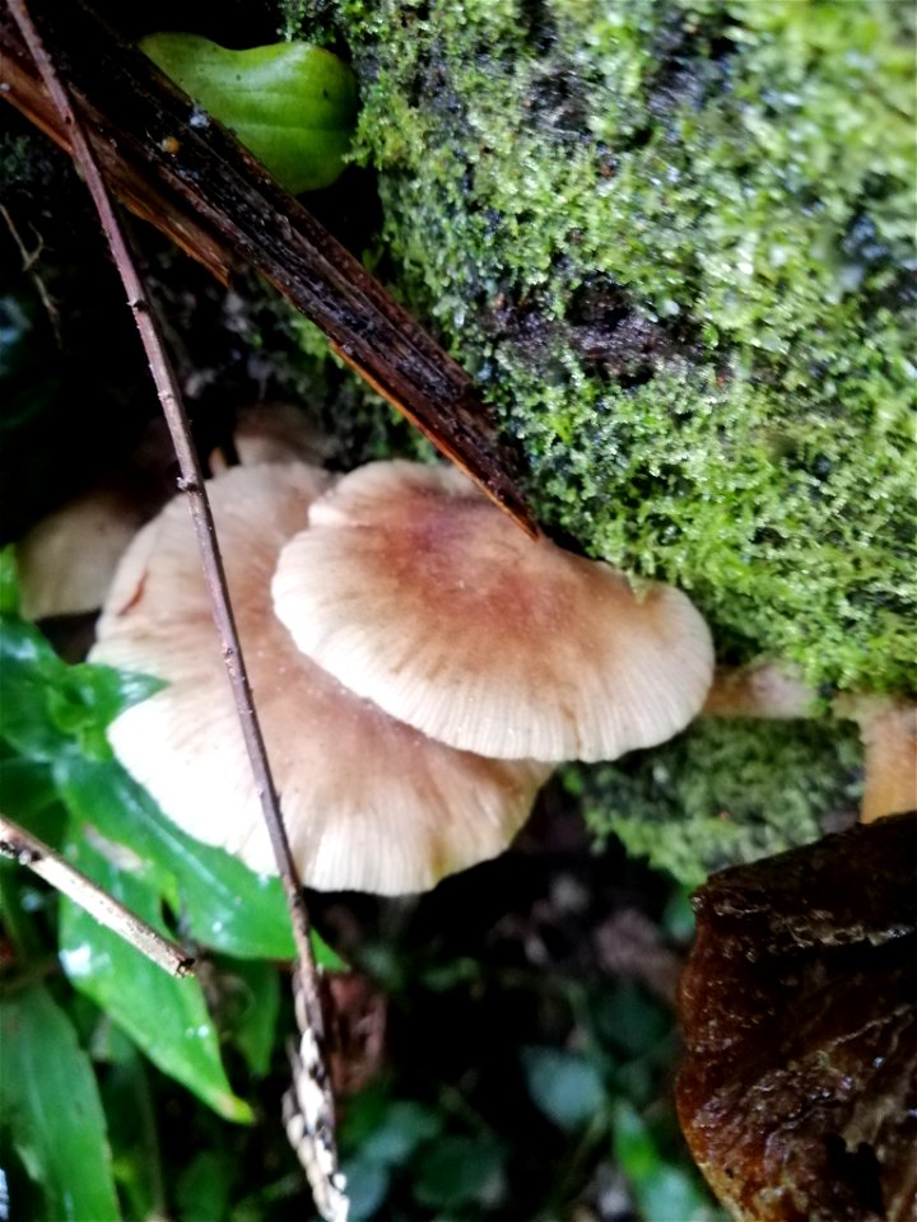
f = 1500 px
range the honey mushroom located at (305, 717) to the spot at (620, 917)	0.082 m
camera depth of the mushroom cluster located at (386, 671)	0.164 m
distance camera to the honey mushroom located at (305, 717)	0.175 m
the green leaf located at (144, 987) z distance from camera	0.175 m
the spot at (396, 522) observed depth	0.178 m
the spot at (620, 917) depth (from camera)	0.235 m
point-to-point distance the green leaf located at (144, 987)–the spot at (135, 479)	0.074 m
